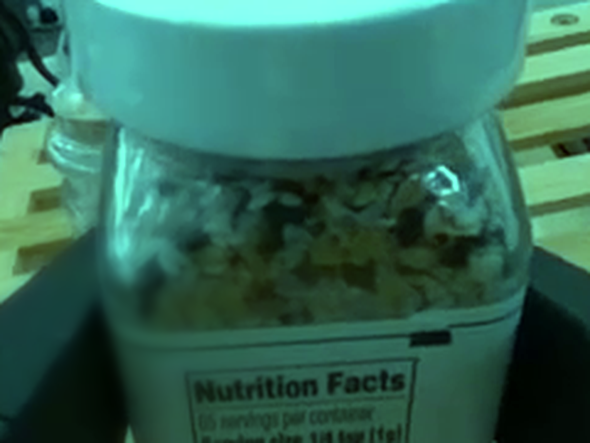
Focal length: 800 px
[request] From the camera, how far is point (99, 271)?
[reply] 0.081 m
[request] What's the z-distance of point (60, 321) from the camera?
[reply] 0.076 m
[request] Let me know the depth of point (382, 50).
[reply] 0.063 m
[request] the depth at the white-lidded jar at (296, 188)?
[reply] 0.073 m
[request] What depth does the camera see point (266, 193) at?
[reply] 0.073 m
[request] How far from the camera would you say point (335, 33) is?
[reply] 0.061 m
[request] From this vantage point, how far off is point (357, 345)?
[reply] 0.080 m
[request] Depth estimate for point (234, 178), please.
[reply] 0.073 m
